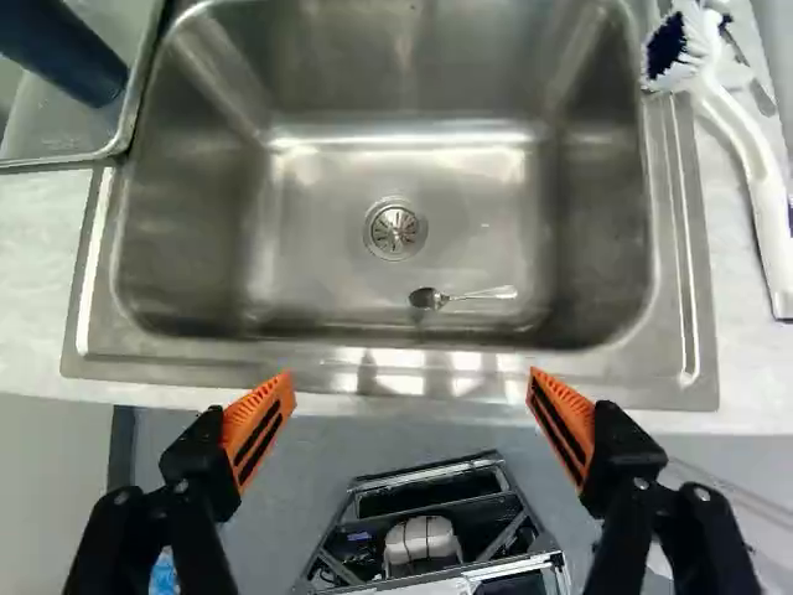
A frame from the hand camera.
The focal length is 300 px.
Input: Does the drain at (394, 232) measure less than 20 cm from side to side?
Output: Yes
